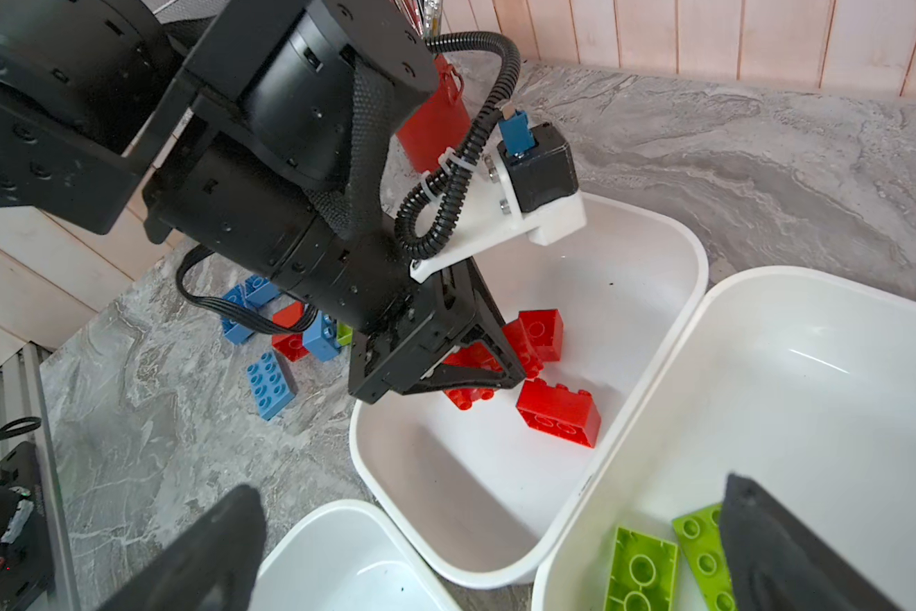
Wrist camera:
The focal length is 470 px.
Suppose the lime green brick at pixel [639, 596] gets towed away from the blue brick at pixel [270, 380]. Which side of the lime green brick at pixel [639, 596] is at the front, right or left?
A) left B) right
B

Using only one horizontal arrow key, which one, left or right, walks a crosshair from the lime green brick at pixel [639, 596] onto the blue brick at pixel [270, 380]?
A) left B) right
A

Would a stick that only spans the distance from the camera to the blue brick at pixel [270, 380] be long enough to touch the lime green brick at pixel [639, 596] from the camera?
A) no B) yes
B

